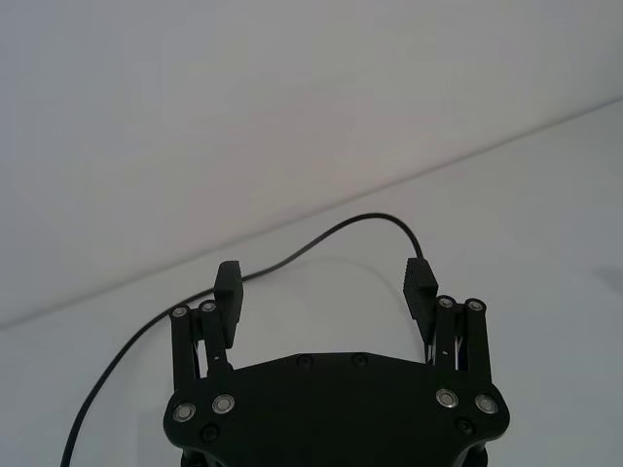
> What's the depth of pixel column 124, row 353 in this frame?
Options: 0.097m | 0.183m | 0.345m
0.345m
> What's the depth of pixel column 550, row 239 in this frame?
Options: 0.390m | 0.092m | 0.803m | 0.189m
0.390m
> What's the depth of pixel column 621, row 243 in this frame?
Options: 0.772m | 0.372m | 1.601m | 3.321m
0.372m
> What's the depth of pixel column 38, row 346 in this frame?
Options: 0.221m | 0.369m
0.369m
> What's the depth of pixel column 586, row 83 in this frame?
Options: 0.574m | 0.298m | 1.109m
0.574m
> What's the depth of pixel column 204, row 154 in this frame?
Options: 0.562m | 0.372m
0.372m
